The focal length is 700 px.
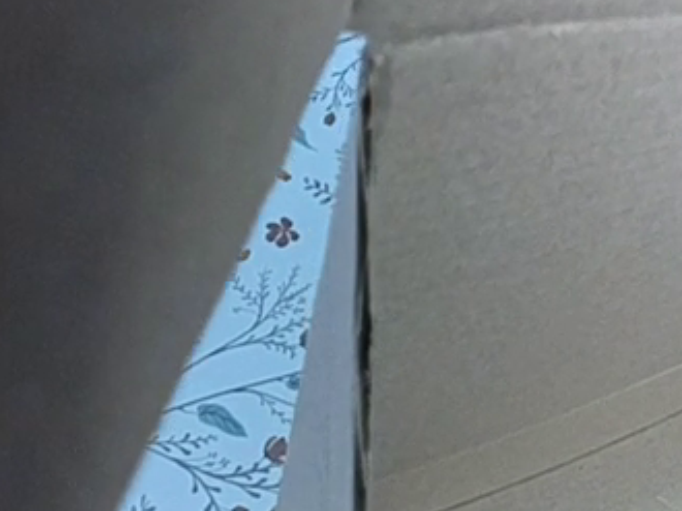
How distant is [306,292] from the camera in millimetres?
323

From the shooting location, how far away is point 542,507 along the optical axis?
24.9 cm

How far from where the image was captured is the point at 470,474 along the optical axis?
22.6 centimetres

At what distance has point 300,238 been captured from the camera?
13.45 inches
